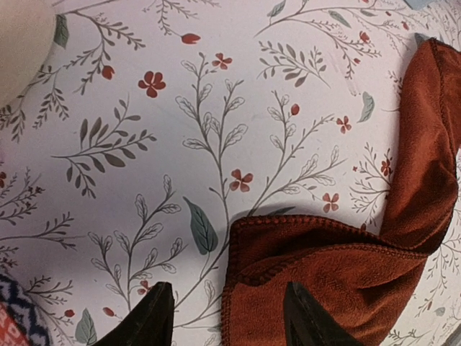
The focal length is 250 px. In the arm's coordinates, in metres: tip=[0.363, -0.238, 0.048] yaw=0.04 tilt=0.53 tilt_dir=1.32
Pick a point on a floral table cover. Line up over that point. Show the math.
Floral table cover: at (173, 119)
Spot straight below the gripper: (216, 262)
Gap right in the picture ≈ -0.025 m
Gap up in the picture ≈ 0.084 m
Picture right, in the arm's axes = (cos(yaw), sin(yaw)) = (cos(0.04), sin(0.04)) = (0.999, 0.040)
Picture up, in the arm's axes = (-sin(yaw), cos(yaw)) = (-0.040, 0.999)
Move = gap right × picture right + gap up × picture up = -0.025 × (0.999, 0.040) + 0.084 × (-0.040, 0.999) = (-0.028, 0.083) m
Target = tip + move = (0.363, -0.238) + (-0.028, 0.083) = (0.335, -0.155) m
Distance to move = √((-0.028)² + 0.083²) = 0.088 m
Already lined up (within 0.02 m)? 0.088 ≥ 0.02, so no
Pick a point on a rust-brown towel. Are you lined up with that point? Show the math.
Rust-brown towel: at (361, 274)
Spot straight below the gripper: (216, 262)
Gap right in the picture ≈ 0.096 m
Gap up in the picture ≈ -0.016 m
Picture right, in the arm's axes = (cos(yaw), sin(yaw)) = (cos(0.04), sin(0.04)) = (0.999, 0.040)
Picture up, in the arm's axes = (-sin(yaw), cos(yaw)) = (-0.040, 0.999)
Move = gap right × picture right + gap up × picture up = 0.096 × (0.999, 0.040) + (-0.016) × (-0.040, 0.999) = (0.097, -0.012) m
Target = tip + move = (0.363, -0.238) + (0.097, -0.012) = (0.460, -0.250) m
Distance to move = √(0.097² + (-0.012)²) = 0.098 m
Lined up (within 0.02 m)? 0.098 ≥ 0.02, so no
